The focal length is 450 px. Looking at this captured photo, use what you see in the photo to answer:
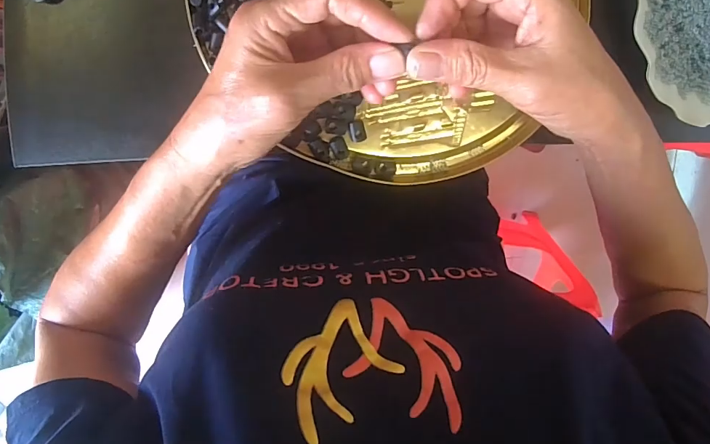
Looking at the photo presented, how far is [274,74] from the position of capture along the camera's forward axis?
20.4 cm

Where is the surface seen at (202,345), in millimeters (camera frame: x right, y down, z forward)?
(-71, 60, 199)

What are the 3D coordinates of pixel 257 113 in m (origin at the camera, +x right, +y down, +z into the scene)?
(-0.047, -0.052, 0.209)

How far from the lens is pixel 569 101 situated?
0.629 feet

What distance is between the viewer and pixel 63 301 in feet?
0.887

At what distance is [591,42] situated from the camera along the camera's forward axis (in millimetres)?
183

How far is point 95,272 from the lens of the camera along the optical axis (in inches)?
10.49

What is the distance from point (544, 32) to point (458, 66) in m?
0.047

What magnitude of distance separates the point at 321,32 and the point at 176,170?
0.364 feet

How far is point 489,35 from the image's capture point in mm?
235

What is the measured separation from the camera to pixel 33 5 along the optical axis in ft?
0.811

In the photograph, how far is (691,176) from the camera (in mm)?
1167

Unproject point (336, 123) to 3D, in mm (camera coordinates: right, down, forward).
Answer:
(-13, -68, 304)

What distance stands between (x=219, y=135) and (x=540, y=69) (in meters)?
0.161

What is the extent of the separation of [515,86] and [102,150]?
283 mm

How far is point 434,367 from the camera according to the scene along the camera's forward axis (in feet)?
0.661
